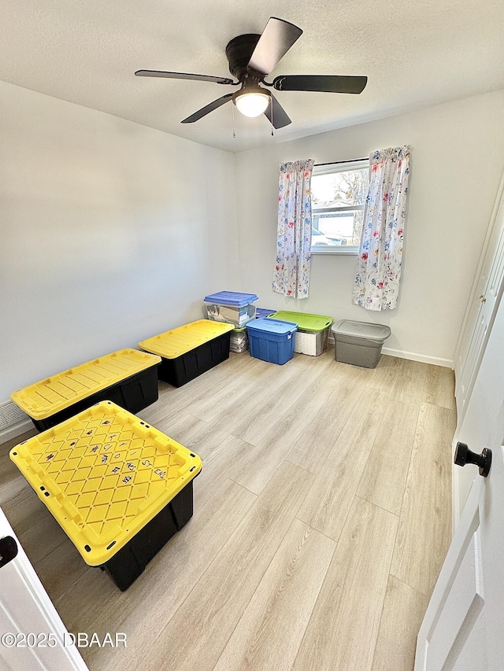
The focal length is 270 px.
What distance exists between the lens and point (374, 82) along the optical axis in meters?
1.86

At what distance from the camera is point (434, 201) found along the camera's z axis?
2441 mm

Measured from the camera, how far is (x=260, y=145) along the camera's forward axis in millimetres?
3197

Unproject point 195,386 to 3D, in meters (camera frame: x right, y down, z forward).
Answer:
(-0.54, 0.49, 2.62)

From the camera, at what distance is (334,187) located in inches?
117

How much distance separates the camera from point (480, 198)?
226 cm

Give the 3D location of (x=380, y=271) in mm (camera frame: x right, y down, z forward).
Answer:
(1309, -649, 2783)

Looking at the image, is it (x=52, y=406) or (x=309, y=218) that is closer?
(x=52, y=406)

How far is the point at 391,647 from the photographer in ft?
3.16

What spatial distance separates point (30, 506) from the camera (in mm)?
1514

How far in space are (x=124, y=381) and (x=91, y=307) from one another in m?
0.75

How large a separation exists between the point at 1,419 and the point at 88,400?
0.64 m

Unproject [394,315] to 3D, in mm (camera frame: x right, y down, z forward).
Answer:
(1509, -216, 2889)

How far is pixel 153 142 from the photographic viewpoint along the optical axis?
8.46ft

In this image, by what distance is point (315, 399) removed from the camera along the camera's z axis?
7.68ft

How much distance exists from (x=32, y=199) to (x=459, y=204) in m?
3.35

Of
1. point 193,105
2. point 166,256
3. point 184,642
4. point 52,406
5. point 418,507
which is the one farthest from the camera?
point 166,256

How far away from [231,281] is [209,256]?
536 millimetres

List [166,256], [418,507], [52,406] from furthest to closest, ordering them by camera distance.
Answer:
1. [166,256]
2. [52,406]
3. [418,507]

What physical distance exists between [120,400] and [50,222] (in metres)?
1.43

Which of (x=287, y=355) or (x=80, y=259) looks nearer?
(x=80, y=259)

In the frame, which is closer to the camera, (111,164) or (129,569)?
(129,569)

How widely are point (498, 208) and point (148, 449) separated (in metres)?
3.03
